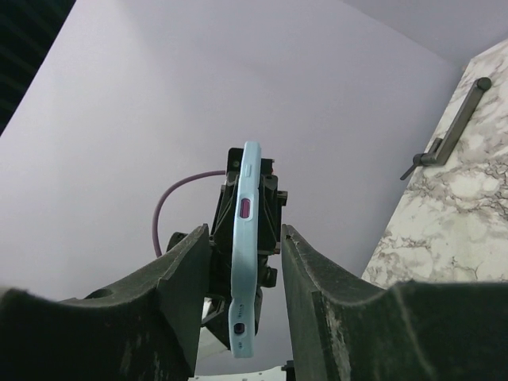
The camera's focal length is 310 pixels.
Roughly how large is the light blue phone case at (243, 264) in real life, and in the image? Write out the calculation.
Real size ≈ 14.4 cm
Edges: (240, 357), (249, 141)
Apparent size = √((249 - 240)² + (357 - 141)²) = 216 px
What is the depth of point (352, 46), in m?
0.780
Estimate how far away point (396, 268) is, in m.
0.617
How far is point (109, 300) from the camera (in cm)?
6.5
